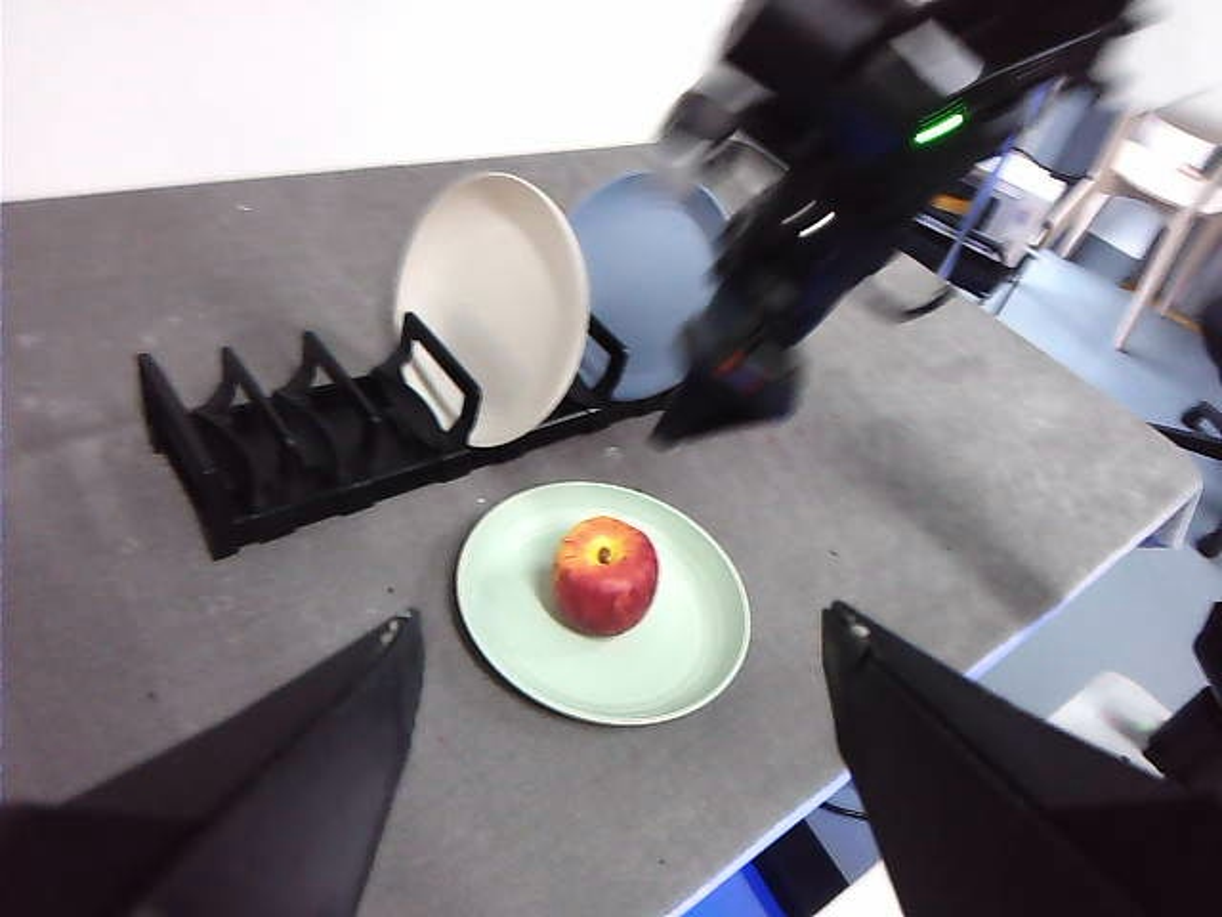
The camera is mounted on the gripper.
Input: How broad is the apple at (604, 574)? No need to be exact. Spell it out.
Output: Seven centimetres.
Input: Calculate the distance from the rack at (287, 449) to the plate at (678, 652). No need to be exact. Spell it out.
Output: Thirty-one centimetres.
